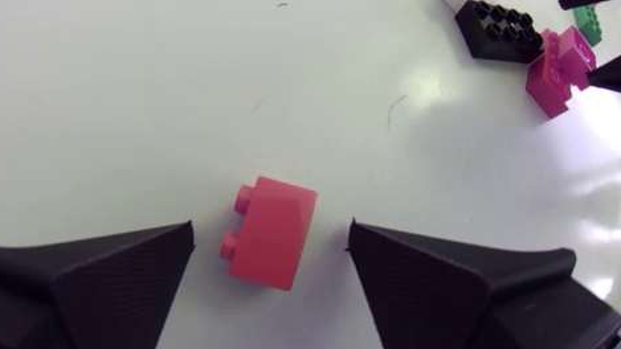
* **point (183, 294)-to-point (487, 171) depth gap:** 3.2 centimetres.
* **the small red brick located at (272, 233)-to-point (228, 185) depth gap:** 3.1 centimetres.
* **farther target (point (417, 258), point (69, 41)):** Point (69, 41).
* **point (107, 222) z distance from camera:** 10.6 centimetres.
